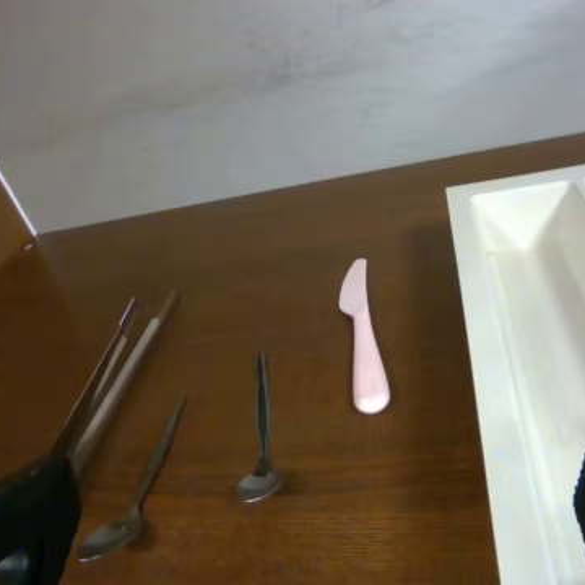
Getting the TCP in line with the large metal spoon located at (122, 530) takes 11 cm to the left and 17 cm down.
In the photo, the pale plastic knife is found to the right of the gripper.
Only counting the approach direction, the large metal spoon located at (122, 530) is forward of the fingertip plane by 13 cm.
